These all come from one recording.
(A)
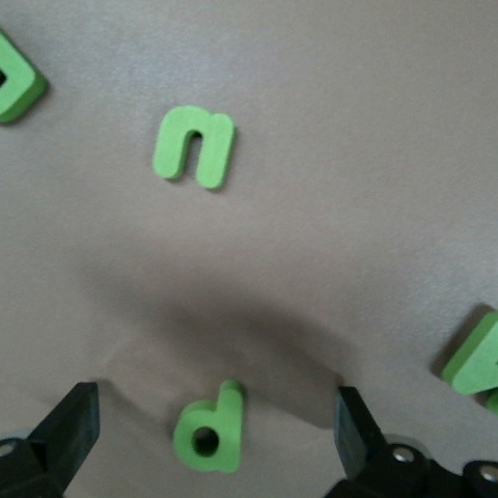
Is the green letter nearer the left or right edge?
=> Left.
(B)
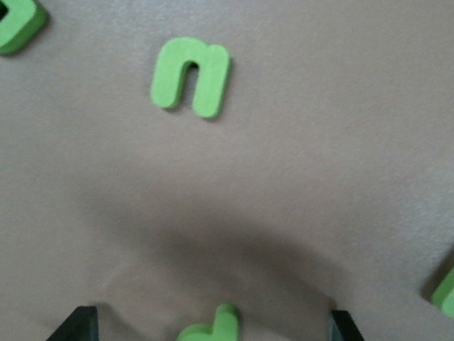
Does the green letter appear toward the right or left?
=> Left.
